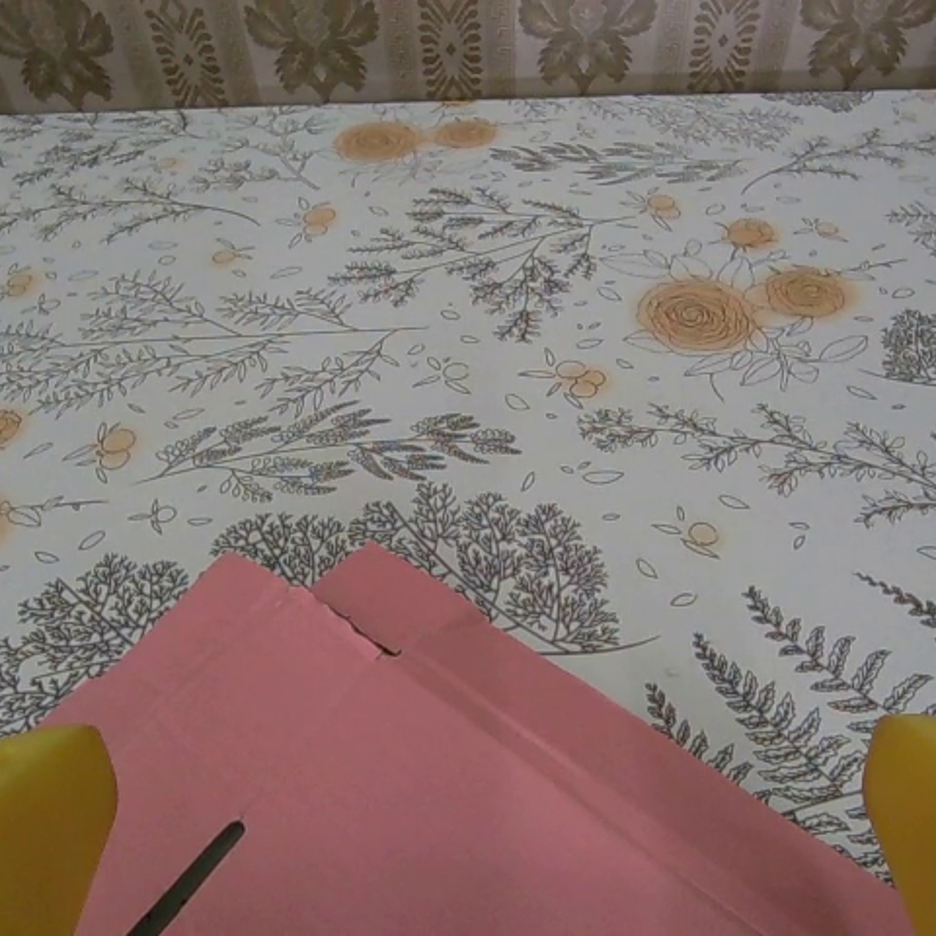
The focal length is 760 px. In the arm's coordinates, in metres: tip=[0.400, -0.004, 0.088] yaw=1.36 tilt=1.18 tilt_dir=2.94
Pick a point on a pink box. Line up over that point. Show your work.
Pink box: pixel (422, 779)
Spot straight below the gripper: (505, 896)
Gap right in the picture: about -0.017 m
Gap up in the picture: about 0.022 m
Picture right, in the arm's axes = (cos(yaw), sin(yaw)) = (cos(1.36), sin(1.36)) = (0.209, 0.978)
Picture up, in the arm's axes = (-sin(yaw), cos(yaw)) = (-0.978, 0.209)
Move = gap right * picture right + gap up * picture up = -0.017 * (0.209, 0.978) + 0.022 * (-0.978, 0.209) = (-0.025, -0.012) m
Goal = tip + move = (0.400, -0.004) + (-0.025, -0.012) = (0.375, -0.016) m
Length of the move = sqrt((-0.025)^2 + (-0.012)^2) = 0.028 m
Already lined up (within 0.02 m)? 0.028 >= 0.02, so no
